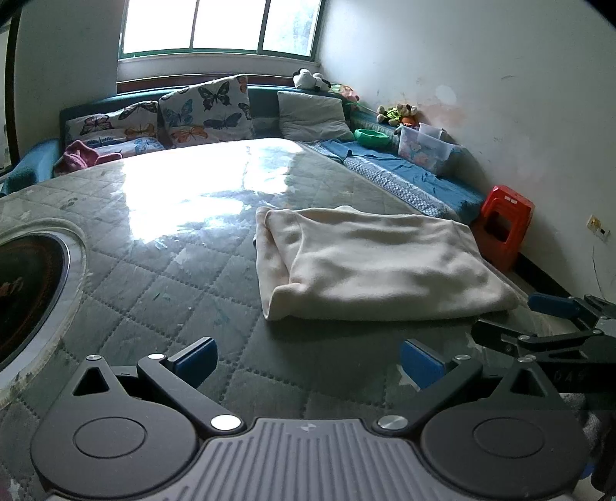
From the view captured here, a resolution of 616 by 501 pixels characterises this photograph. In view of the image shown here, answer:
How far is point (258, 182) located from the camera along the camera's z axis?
431mm

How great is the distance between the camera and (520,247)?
1566 mm

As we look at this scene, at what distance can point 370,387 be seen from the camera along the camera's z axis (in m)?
0.181

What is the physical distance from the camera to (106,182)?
375mm

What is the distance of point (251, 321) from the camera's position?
21.1 cm

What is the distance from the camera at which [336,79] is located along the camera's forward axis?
2.404 meters

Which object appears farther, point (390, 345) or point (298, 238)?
point (298, 238)

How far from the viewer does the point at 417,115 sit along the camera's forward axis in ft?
6.264

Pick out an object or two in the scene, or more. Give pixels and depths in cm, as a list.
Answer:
- quilted table (154, 278): 22.9 cm
- folded cream garment (369, 266): 25.4 cm

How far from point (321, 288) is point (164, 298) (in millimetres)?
128

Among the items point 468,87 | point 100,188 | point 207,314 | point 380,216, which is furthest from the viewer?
point 468,87

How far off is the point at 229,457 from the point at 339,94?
264.8 centimetres

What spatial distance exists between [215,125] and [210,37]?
1267 millimetres

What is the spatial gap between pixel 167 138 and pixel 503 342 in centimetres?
186.0

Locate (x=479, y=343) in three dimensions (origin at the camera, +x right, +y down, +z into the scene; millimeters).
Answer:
(120, 50, 171)

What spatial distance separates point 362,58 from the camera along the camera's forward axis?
2.062m

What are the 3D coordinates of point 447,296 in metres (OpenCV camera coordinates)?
(0.129, 0.023, 0.245)

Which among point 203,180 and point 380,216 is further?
point 203,180
